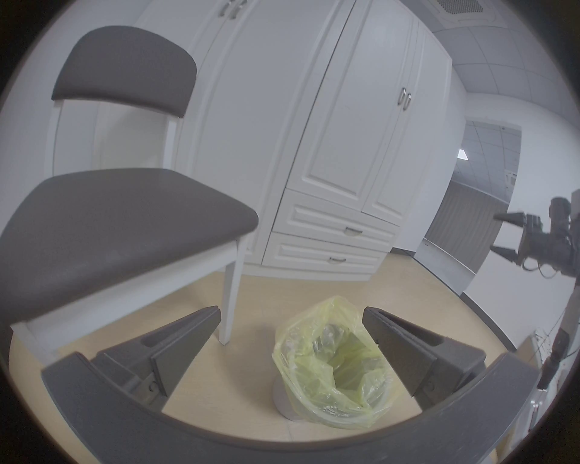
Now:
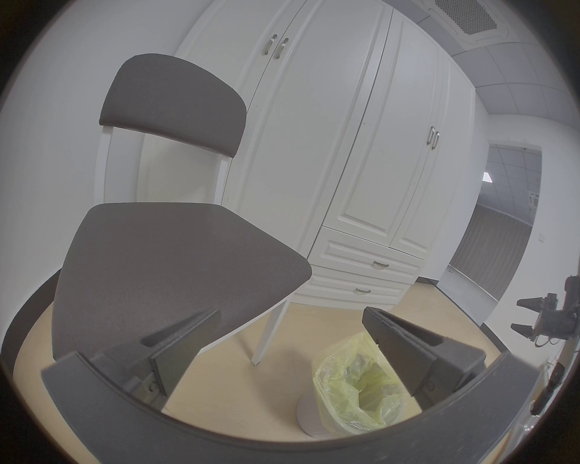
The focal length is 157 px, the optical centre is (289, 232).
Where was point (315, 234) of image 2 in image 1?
[279, 198]
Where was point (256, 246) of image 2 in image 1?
[191, 195]
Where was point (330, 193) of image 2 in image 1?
[292, 152]
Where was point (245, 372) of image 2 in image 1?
[213, 354]
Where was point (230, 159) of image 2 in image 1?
[181, 120]
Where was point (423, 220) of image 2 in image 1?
[396, 184]
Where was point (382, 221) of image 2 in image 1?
[352, 183]
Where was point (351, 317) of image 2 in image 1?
[327, 288]
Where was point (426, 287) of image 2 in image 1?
[403, 257]
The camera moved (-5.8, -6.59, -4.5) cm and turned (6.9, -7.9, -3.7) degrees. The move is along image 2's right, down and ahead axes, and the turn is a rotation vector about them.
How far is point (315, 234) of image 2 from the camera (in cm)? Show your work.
Match in image 1: (279, 198)
Lens distortion: small
With the camera's turn undone = (279, 198) rotated by (-6.9, 7.9, 3.7) degrees = (302, 217)
Shift in y = 217 − 234 = -17 px
Pixels from centre = 217 − 232 = -15 px
Depth = (focal length × move down − pixels from centre × move ahead) ÷ shift = (157 × (-6.59) − (-15) × (-4.5)) ÷ (-17) = (-1034.63 − 67.5) ÷ (-17) = -1102.13 ÷ (-17) = 64.8 cm
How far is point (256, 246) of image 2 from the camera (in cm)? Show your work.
Match in image 1: (191, 195)
Lens distortion: too large to triangulate
Estimated depth ≈ 29.5 cm
